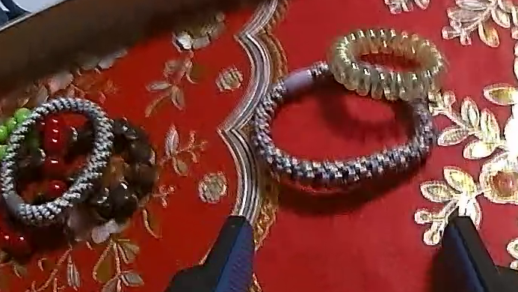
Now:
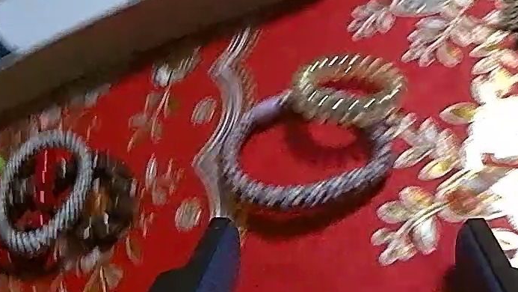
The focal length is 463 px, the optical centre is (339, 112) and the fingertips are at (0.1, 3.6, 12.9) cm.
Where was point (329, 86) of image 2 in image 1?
[367, 59]
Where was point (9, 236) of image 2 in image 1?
[17, 206]
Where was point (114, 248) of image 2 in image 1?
[131, 220]
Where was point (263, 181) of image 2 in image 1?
[297, 155]
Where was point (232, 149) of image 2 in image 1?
[263, 119]
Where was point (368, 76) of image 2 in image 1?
[407, 52]
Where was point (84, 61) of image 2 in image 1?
[99, 25]
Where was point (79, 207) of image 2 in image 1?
[93, 175]
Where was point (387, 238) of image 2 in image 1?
[430, 218]
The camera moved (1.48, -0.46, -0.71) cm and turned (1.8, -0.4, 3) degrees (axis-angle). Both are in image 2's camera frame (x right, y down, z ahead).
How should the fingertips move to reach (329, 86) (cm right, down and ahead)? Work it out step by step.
In image 1: (367, 59)
Lens distortion: small
Without the rotation = (367, 59) rotated by (-1.8, 0.4, -3) degrees = (368, 72)
Shift in x = 368 − 329 = 39 px
Pixels from centre = 368 − 339 = 29 px
Depth = (focal length × move right − pixels from centre × move ahead) / shift = (463 × 1.48 − 29 × (-0.71)) / 39 = (685.24 − (-20.59)) / 39 = 705.83 / 39 = 18.1 cm
Right of the camera = (x − centre x) × depth / focal length = (329 − 339) × 18.1 / 463 = -0.4 cm
Down from the camera = (y − centre y) × depth / focal length = (86 − 112) × 18.1 / 463 = -1.0 cm
Offset = (right, down, depth) − fingertips = (-0.4, -1.0, 18.1) − (0.1, 3.6, 12.9) = (-0.5, -4.6, 5.2) cm
Would the fingertips close on that exact spot? no
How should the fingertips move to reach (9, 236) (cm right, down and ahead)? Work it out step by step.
In image 1: (17, 206)
Lens distortion: too large to triangulate
Depth ≈ 14.8 cm
Right of the camera ≈ -13.5 cm
Down from the camera ≈ 5.0 cm
Offset = (right, down, depth) − fingertips = (-13.5, 5.0, 14.8) − (0.1, 3.6, 12.9) = (-13.6, 1.4, 1.9) cm
Would the fingertips close on that exact spot? no
